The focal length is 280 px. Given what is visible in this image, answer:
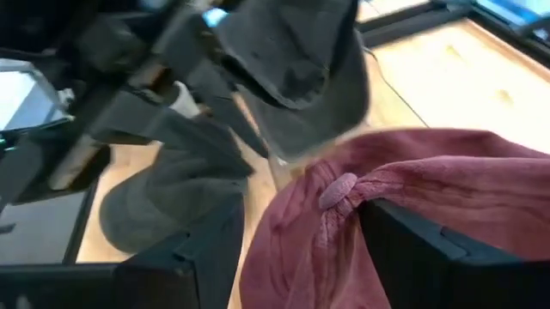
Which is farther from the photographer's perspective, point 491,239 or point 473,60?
point 473,60

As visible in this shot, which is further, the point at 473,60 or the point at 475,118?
the point at 473,60

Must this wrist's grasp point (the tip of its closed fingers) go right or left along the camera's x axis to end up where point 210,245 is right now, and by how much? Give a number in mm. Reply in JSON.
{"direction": "left", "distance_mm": 27}

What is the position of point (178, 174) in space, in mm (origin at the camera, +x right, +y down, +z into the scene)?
(-132, 25, 358)

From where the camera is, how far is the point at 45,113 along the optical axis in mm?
2342

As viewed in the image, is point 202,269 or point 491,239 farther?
point 491,239

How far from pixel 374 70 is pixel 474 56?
160mm

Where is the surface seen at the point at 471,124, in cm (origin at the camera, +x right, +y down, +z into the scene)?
(26.0, -4.3, 37.5)

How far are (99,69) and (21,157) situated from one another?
5.5 centimetres

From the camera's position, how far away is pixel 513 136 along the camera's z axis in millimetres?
351

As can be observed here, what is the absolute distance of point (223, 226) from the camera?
75 mm

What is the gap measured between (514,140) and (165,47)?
41.1cm

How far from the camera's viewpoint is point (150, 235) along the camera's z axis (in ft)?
1.157

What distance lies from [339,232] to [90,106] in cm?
13.3

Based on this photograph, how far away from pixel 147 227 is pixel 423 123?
40.1cm

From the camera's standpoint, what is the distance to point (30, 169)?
133 millimetres

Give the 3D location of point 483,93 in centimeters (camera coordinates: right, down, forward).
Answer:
(29.8, -9.2, 40.4)

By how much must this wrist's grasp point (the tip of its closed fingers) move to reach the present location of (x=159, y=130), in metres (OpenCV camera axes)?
(-0.073, -0.032, 0.034)

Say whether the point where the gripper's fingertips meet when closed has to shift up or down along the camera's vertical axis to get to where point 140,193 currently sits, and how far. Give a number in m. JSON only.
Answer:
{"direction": "down", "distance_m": 0.033}

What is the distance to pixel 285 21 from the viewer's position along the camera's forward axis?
0.359 meters

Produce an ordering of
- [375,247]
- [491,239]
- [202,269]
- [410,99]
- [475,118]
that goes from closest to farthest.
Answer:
[202,269] < [375,247] < [491,239] < [475,118] < [410,99]

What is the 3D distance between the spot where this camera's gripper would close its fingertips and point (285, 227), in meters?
0.030

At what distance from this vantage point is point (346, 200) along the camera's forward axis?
0.121 meters

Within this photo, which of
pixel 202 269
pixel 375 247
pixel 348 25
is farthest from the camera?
pixel 348 25

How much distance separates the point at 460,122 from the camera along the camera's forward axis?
0.381 m

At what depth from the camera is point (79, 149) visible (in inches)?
5.86

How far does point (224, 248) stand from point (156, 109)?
9.3 centimetres
